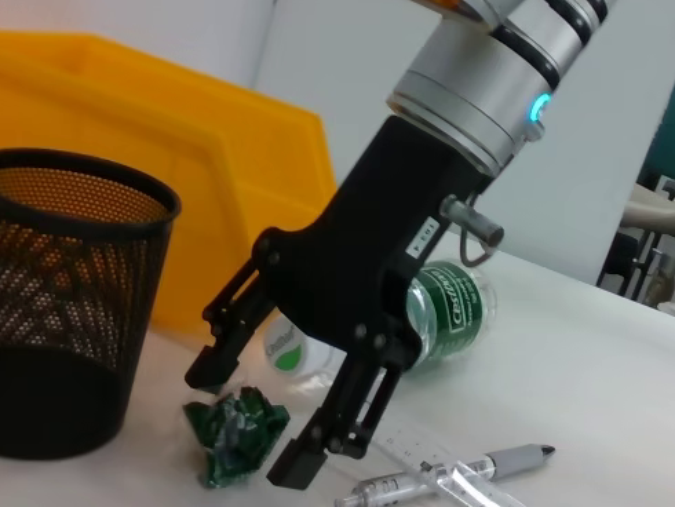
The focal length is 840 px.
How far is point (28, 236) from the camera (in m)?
0.310
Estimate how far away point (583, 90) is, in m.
0.807
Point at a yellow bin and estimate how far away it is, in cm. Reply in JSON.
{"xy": [244, 154], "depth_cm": 56.5}
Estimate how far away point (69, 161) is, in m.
0.377
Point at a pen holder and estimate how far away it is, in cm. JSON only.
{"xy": [64, 244], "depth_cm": 31.3}
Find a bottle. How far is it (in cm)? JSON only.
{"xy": [452, 299], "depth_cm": 50.4}
